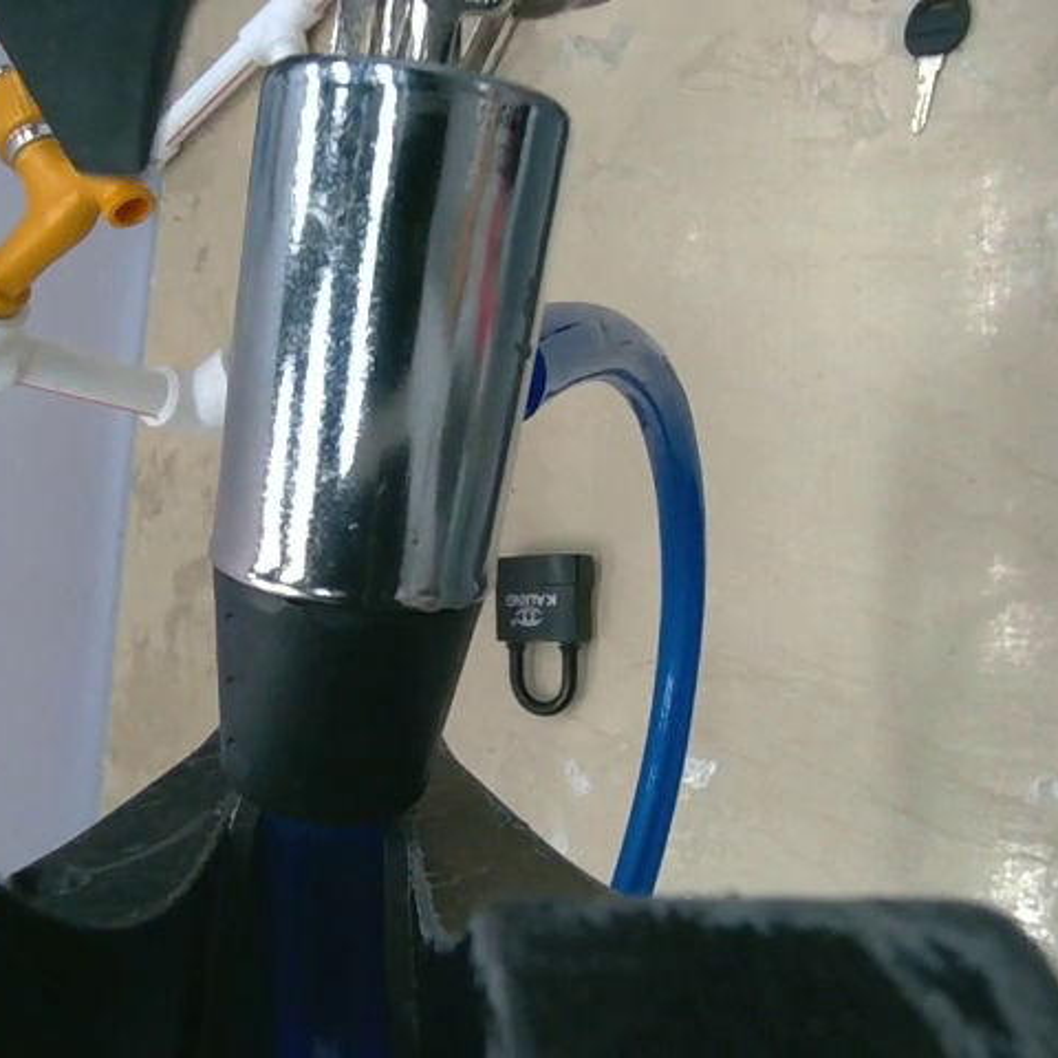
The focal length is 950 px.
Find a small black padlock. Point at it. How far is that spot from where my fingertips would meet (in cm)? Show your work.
Where the fingertips would meet: at (340, 693), depth ≈ 14.8 cm
Small black padlock: at (543, 585), depth ≈ 51.4 cm
Forward = object depth - fingertip depth = 51.4 - 14.8 = 36.6 cm
Right of the fingertips ≈ 9.0 cm
Down from the fingertips ≈ 0.2 cm
Total distance = √(forward² + right² + down²) = √(36.6² + 9.0² + 0.2²) = 37.7 cm
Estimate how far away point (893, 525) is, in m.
0.429
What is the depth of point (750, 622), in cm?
46.6
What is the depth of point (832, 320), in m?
0.458
